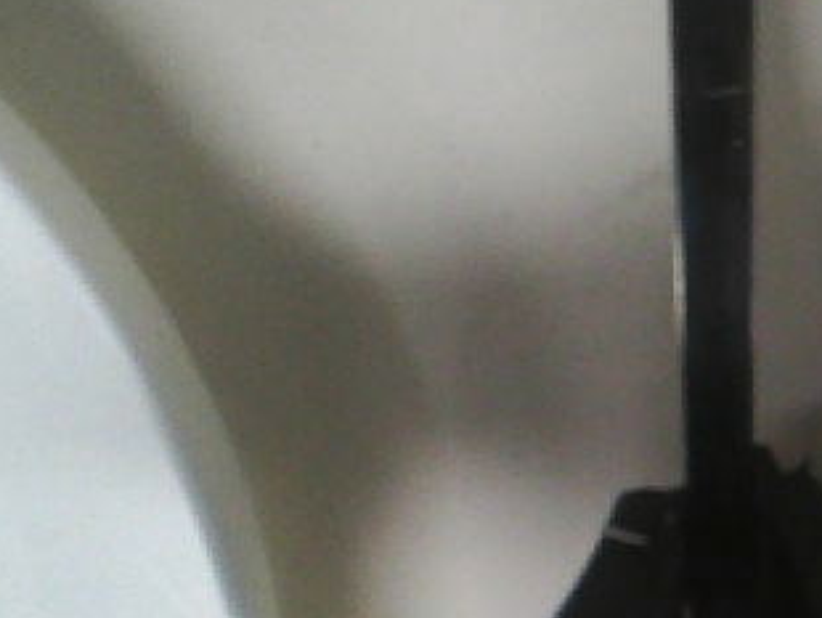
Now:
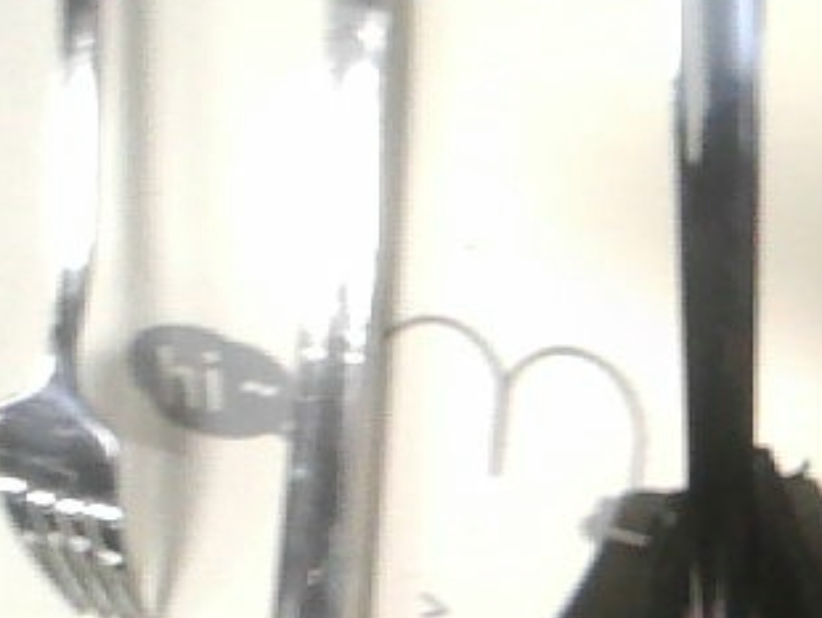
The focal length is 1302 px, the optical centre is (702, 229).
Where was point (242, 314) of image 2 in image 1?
out of view
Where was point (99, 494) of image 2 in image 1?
out of view
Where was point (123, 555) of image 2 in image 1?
out of view
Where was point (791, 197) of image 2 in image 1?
out of view
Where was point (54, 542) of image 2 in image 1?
out of view
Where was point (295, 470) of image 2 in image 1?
out of view
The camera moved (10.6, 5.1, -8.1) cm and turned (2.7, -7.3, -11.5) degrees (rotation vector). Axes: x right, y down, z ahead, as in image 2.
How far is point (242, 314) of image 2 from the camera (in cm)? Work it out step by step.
Match in image 1: out of view, so can't triangulate
Depth by eye ~ 21.0 cm
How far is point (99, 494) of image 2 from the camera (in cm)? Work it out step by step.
Match in image 1: out of view, so can't triangulate
Depth by eye ~ 21.9 cm
